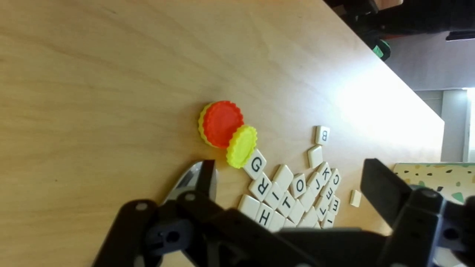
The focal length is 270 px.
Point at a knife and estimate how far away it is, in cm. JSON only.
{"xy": [187, 177], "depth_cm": 17.1}
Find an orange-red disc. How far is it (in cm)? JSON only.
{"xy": [223, 122], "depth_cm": 17.8}
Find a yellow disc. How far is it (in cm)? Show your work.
Position in the image: (241, 147)
Opposite edges: (231, 166), (251, 126)
Apparent size = sqrt((251 - 231)^2 + (166 - 126)^2) = 45 px
Actual size: about 3.1 cm
Distance = focal length * actual size / apparent size = 270 * 3.1 / 45 = 18.6 cm
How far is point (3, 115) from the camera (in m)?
0.114
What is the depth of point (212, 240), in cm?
9.3
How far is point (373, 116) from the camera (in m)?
0.361
